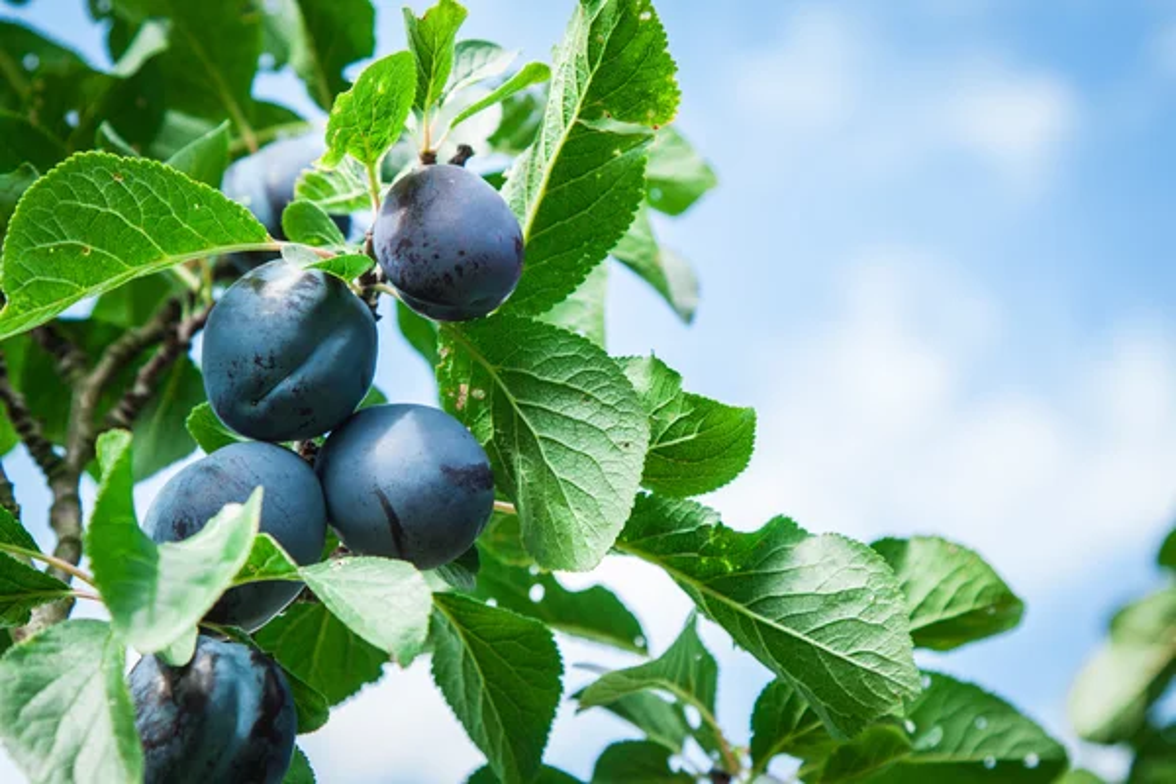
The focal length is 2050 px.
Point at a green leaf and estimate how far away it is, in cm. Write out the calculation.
Location: (790, 606)
Edges: (637, 504), (916, 688)
Apparent span = √((916 − 637)² + (688 − 504)²) = 334 px
True span ≈ 8.2 cm
Depth = focal length × true span ÷ apparent span = 2050 × 8.2 ÷ 334 = 50.3 cm
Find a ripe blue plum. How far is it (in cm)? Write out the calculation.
Location: (277, 518)
Edges: (208, 455), (296, 594)
Apparent span = √((296 − 208)² + (594 − 455)²) = 165 px
True span ≈ 3.7 cm
Depth = focal length × true span ÷ apparent span = 2050 × 3.7 ÷ 165 = 46.0 cm
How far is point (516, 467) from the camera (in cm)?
50.1
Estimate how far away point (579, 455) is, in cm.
48.9
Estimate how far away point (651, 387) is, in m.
0.51
